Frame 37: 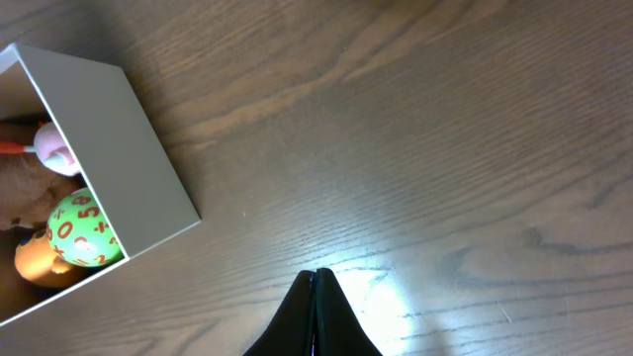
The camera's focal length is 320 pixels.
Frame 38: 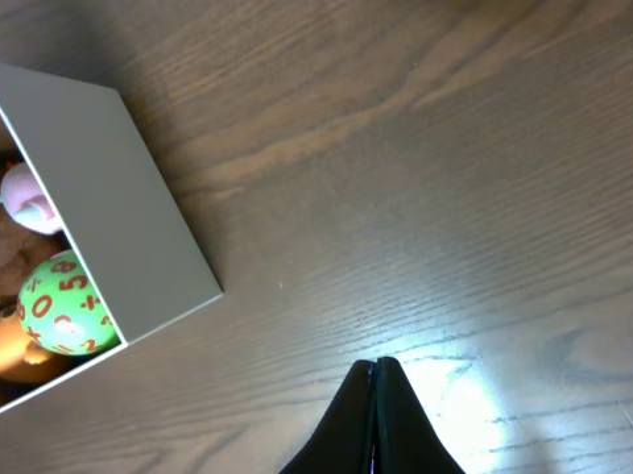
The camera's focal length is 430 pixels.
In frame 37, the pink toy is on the left.
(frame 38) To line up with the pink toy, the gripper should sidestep left.
